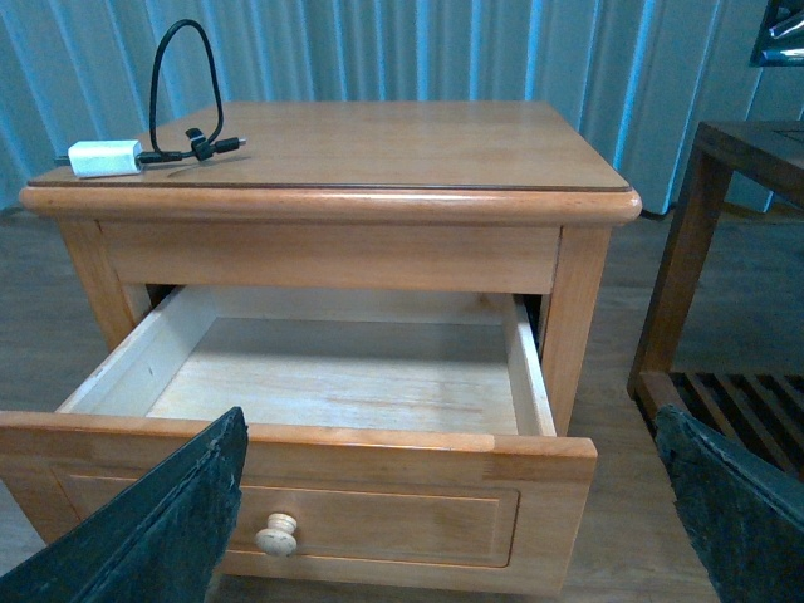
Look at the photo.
<question>Could you tell me the side and height adjustment to line the gripper up with the drawer at (411, 452) in m? Just the number. Use signs: + is right and down.</question>
<answer>(-0.004, +0.137)</answer>
<question>How far past the fingertips, in the pointing direction, is the drawer at (411, 452) in m? Just the number.</question>
<answer>0.122</answer>
